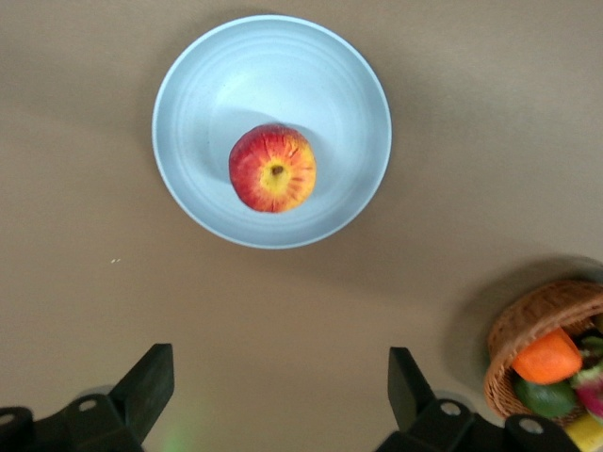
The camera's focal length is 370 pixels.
Operator: How far away from the viewer does the surface at (372, 221) sit?
Robot: 0.386 m
Operator: Which one is deeper in the image, the surface at (544, 193) or the surface at (582, 363)?
Robot: the surface at (582, 363)
Operator: Which one is farther, camera-wise: the surface at (344, 121) or the surface at (226, 255)?
Robot: the surface at (226, 255)
Operator: Depth to the surface at (566, 396), please.
Robot: 0.467 m
Operator: Please determine how far apart the surface at (372, 221) and the surface at (344, 121) are.
Robot: 0.115 m
